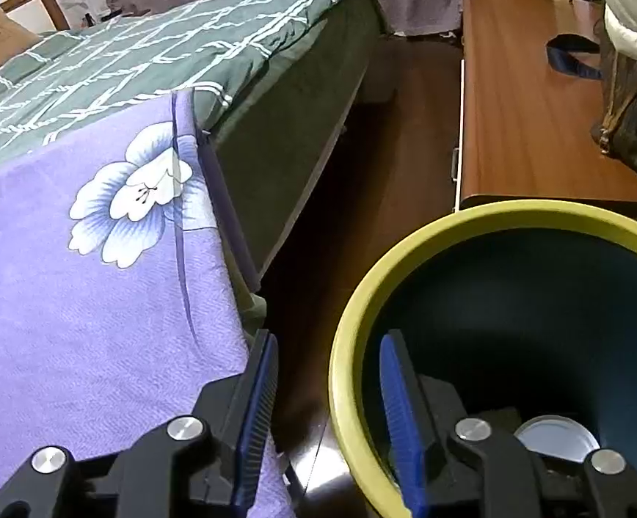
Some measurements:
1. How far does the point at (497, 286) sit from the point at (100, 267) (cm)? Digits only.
26.1
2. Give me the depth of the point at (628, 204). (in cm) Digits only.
42.5
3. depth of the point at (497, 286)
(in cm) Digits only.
30.1
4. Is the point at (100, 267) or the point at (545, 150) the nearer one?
point at (100, 267)
